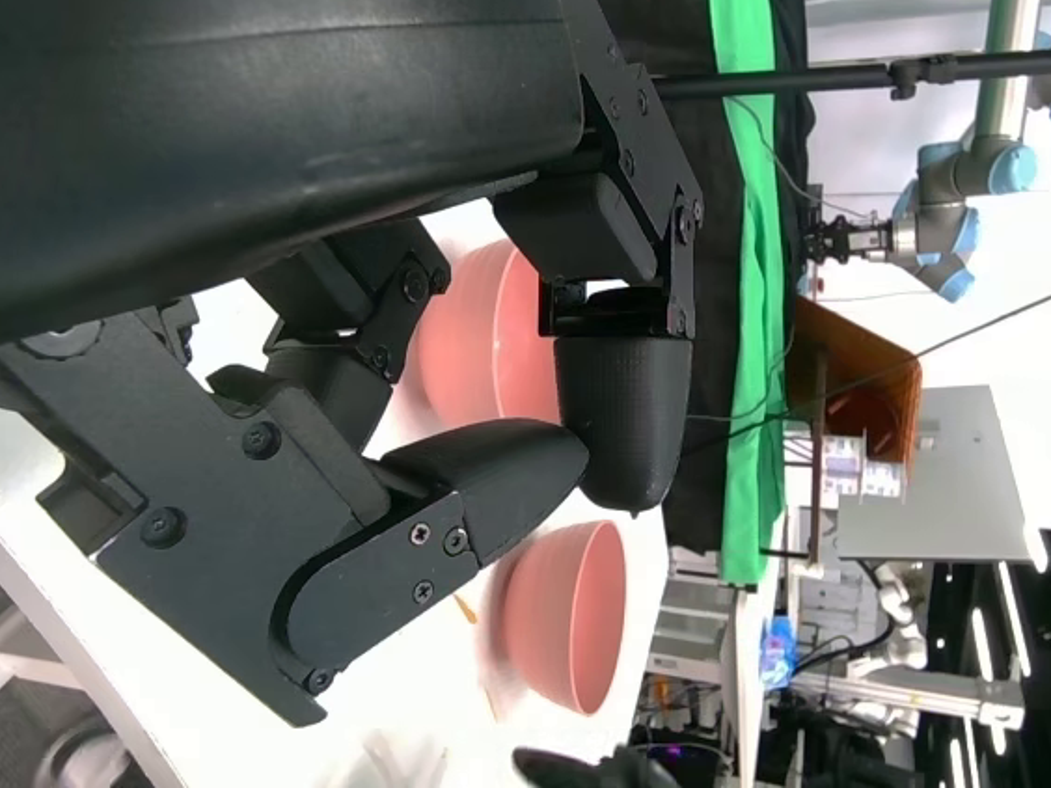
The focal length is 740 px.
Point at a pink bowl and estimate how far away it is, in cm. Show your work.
Location: (563, 597)
Edges: (564, 528), (564, 706)
Size in pixels = 706 - 528 = 178 px
Actual size ≈ 10.4 cm
Distance from the camera = focal length · actual size / size in pixels = 740 · 10.4 / 178 = 43.2 cm
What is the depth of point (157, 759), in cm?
22.2
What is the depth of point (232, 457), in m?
0.08
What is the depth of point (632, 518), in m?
0.76
